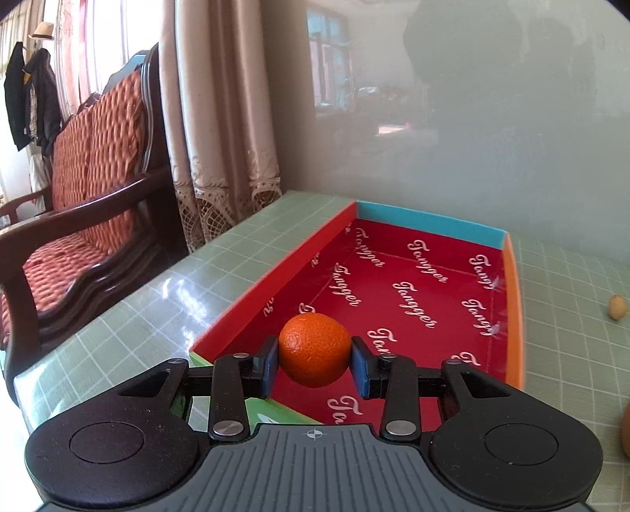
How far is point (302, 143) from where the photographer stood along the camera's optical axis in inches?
20.65

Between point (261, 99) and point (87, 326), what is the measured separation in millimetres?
442

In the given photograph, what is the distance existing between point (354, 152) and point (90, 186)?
0.874 meters

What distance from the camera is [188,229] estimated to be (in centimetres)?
54.8

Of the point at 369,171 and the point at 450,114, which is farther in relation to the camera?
the point at 369,171

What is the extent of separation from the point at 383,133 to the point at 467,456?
0.479 metres

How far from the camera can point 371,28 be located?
13.48 inches

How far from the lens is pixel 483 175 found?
0.380 metres

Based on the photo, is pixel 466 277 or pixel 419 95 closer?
pixel 466 277

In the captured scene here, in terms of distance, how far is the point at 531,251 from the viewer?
0.307 meters

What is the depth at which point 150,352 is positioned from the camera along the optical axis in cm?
21.4

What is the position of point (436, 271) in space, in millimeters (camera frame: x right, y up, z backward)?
(126, 1, -286)

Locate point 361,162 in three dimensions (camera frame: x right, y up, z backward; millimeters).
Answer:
(82, 192, -485)

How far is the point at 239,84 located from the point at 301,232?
0.311 meters

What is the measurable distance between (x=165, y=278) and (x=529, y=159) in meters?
0.516

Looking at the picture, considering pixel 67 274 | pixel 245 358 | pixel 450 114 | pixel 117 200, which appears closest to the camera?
pixel 245 358

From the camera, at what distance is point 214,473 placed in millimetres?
45

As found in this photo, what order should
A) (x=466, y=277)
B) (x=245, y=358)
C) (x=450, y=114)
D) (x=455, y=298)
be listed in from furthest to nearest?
(x=450, y=114) > (x=466, y=277) > (x=455, y=298) > (x=245, y=358)

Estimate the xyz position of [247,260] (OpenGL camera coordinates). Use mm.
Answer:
(-76, 13, -328)

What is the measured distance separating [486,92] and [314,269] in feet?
1.190

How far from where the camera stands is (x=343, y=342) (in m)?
0.122

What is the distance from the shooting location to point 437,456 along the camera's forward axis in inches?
1.92

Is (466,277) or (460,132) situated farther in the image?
(460,132)
